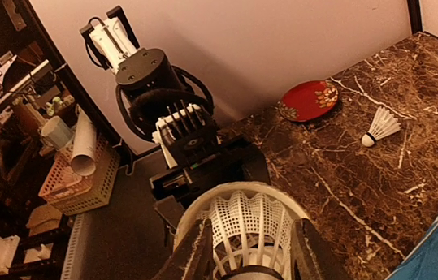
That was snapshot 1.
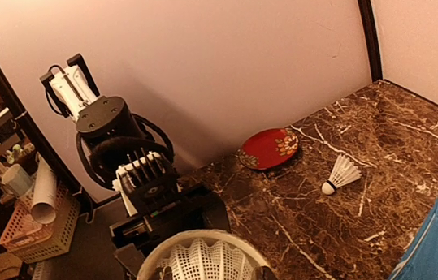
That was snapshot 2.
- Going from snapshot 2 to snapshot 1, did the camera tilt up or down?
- down
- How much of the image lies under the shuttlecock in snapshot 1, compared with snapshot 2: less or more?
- more
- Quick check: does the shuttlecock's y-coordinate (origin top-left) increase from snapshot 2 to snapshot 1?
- no
